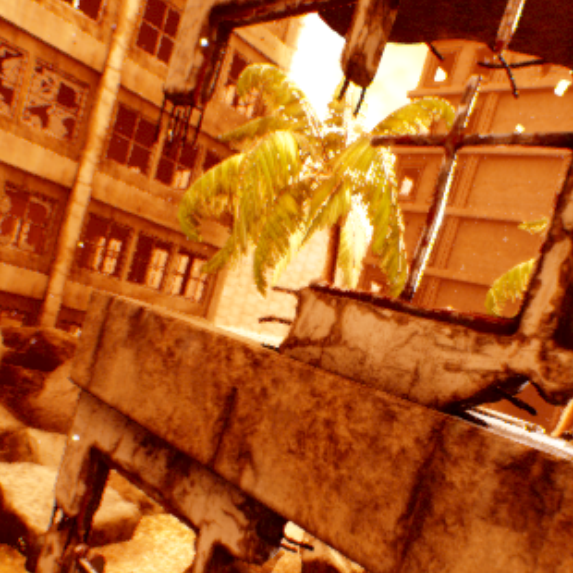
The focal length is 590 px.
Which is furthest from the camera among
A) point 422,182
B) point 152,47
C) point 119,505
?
point 422,182

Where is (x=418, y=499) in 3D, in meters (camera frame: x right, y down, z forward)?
(0.50, 0.81, 2.08)

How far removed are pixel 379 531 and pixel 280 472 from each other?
0.62m

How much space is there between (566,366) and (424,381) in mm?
567

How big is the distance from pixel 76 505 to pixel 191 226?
12151 mm

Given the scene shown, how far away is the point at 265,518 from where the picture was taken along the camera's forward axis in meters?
2.82

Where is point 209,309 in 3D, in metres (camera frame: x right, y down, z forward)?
(-2.43, 0.93, 19.86)

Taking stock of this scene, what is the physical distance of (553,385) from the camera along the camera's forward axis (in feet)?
6.41

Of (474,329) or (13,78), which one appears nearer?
(474,329)

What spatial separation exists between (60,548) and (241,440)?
7.15 ft

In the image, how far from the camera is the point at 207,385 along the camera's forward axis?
10.4 ft

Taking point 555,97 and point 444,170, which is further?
point 555,97

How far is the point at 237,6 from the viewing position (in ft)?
13.5

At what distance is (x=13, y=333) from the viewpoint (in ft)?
44.0

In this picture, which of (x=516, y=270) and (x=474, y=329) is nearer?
(x=474, y=329)

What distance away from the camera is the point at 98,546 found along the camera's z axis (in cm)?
873

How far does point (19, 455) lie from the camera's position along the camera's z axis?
10.4 m

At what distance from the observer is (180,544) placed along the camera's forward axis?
9.51 m

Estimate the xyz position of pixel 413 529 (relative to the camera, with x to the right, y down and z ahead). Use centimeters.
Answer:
(48, 92, 206)

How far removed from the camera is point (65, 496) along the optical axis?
4.20m

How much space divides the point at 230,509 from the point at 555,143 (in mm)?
2242

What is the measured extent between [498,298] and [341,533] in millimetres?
17023

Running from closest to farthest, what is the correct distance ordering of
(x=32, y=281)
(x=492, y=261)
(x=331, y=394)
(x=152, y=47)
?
(x=331, y=394)
(x=32, y=281)
(x=152, y=47)
(x=492, y=261)
